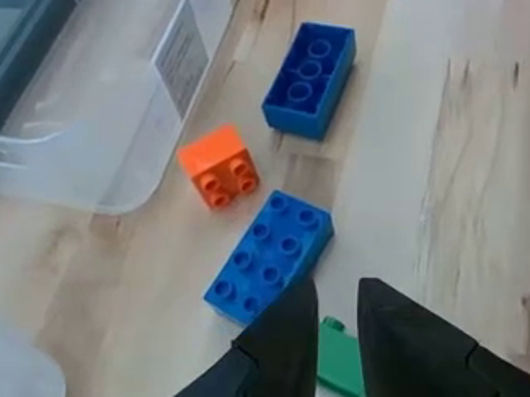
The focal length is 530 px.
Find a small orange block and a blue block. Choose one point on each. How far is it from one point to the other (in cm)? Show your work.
Small orange block: at (217, 164), depth ≈ 26.1 cm
Blue block: at (300, 103), depth ≈ 28.5 cm
Difference in the image plane ≈ 5.4 cm
Depth difference = 28.5 − 26.1 = 2.4 cm
Straight-line distance = √(difference in the image plane² + depth difference²) = √(5.4² + 2.4²) = 5.9 cm
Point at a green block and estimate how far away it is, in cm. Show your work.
Position in the image: (340, 376)
Edges: (332, 317), (343, 394)
Apparent size = √((343 − 332)² + (394 − 317)²) = 78 px
Physical size ≈ 3.1 cm
Distance from the camera = focal length × physical size / apparent size = 530 × 3.1 / 78 = 21.1 cm
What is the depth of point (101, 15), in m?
0.376
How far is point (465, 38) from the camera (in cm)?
31.1
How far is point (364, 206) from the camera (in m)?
0.271
